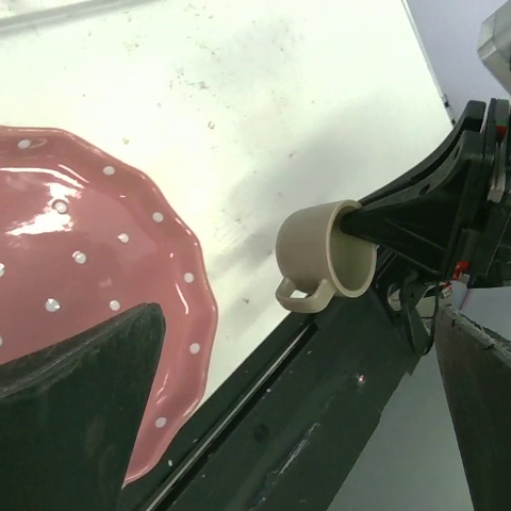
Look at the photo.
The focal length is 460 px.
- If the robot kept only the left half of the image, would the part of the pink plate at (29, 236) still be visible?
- Yes.
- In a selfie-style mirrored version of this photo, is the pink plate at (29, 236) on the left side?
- No.
